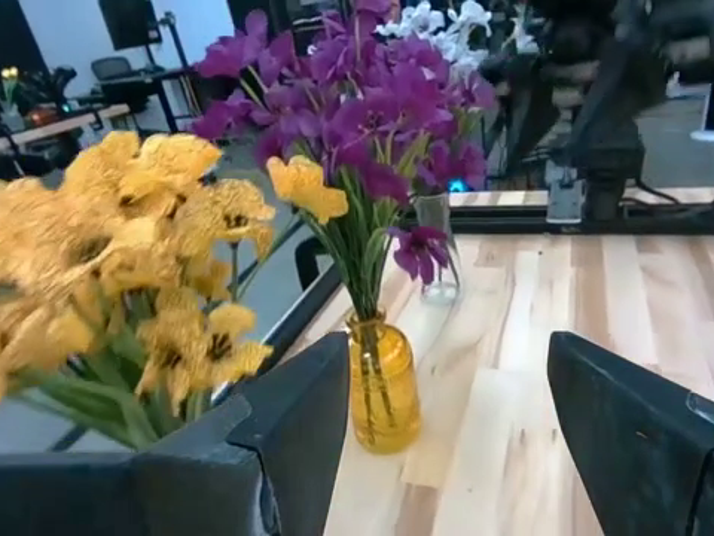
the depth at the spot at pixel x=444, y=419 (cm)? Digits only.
44.3

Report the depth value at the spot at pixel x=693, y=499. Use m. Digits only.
0.056

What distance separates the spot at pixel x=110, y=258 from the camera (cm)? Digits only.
17.0

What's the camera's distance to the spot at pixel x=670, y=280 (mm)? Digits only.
560

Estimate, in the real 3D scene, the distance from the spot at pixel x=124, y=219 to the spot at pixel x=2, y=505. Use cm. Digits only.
15.3

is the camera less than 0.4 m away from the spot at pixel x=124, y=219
yes

